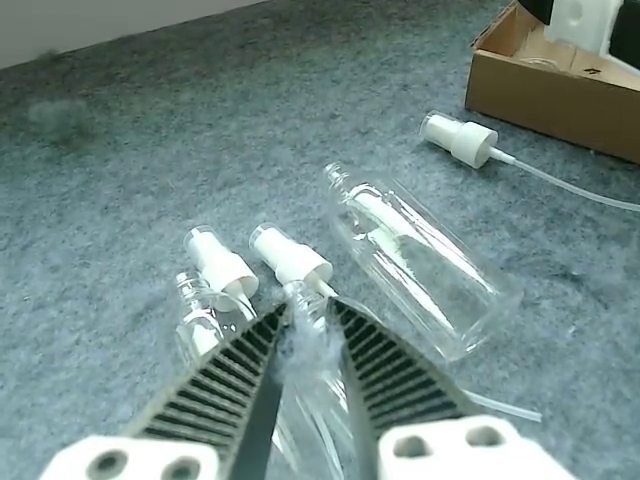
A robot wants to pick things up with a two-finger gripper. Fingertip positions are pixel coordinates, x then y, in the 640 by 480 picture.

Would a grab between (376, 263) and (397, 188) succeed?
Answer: Yes

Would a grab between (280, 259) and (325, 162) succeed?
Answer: No

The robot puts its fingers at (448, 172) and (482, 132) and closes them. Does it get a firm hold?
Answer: Yes

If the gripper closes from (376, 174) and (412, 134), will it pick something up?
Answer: No

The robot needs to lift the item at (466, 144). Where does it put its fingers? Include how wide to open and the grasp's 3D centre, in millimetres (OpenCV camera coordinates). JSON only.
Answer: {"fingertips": [[473, 185], [511, 145]], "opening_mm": 43, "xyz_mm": [100, -42, 261]}

